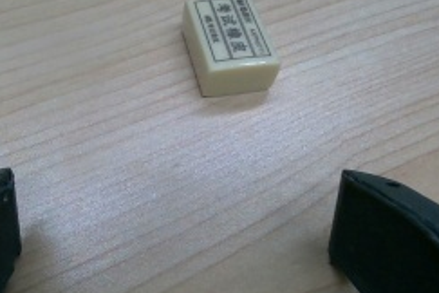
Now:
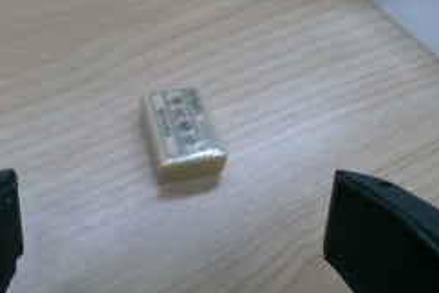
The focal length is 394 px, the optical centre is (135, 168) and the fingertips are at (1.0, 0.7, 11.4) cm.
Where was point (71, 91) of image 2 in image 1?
[105, 4]
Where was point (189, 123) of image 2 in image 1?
[239, 30]
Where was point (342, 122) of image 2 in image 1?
[402, 43]
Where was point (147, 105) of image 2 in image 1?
[191, 12]
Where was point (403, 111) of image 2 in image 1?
out of view
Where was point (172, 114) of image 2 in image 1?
[220, 21]
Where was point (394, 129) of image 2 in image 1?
out of view
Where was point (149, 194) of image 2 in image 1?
[191, 108]
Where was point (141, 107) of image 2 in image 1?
[184, 16]
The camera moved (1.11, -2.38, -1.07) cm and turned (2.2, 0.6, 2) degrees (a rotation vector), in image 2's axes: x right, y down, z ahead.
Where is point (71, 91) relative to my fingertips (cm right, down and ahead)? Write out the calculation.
Same point in image 1: (105, 4)
Lens distortion: small
With the camera's turn undone = (105, 4) rotated by (-2.2, -0.6, -2) degrees = (96, 23)
Shift in y = 23 - 91 = -68 px
Pixels from centre = 23 - 168 = -145 px
Depth = (focal length × move down - pixels from centre × move ahead) / shift = (394 × (-2.38) - (-145) × (-1.07)) / (-68) = (-937.72 - 155.15) / (-68) = -1092.87 / (-68) = 16.1 cm
Right of the camera = (x - centre x) × depth / focal length = (71 - 135) × 16.1 / 394 = -2.6 cm
Down from the camera = (y - centre y) × depth / focal length = (91 - 168) × 16.1 / 394 = -3.1 cm
From the fingertips = (right, down, depth) - fingertips = (-2.6, -3.1, 16.1) - (1.0, 0.7, 11.4) = (-3.6, -3.8, 4.7) cm
Would closing now pinch that exact spot? no
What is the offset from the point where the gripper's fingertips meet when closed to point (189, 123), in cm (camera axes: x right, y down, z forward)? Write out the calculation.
Same point in image 1: (239, 30)
Lens distortion: small
With the camera's turn undone = (239, 30) rotated by (-2.2, -0.6, -2) degrees = (229, 44)
Shift in y = 44 - 123 = -79 px
Pixels from centre = 44 - 168 = -124 px
Depth = (focal length × move down - pixels from centre × move ahead) / shift = (394 × (-2.38) - (-124) × (-1.07)) / (-79) = (-937.72 - 132.68) / (-79) = -1070.4 / (-79) = 13.5 cm
Right of the camera = (x - centre x) × depth / focal length = (189 - 135) × 13.5 / 394 = 1.9 cm
Down from the camera = (y - centre y) × depth / focal length = (123 - 168) × 13.5 / 394 = -1.5 cm
From the fingertips = (right, down, depth) - fingertips = (1.9, -1.5, 13.5) - (1.0, 0.7, 11.4) = (0.9, -2.2, 2.1) cm
Would closing now pinch that exact spot? no
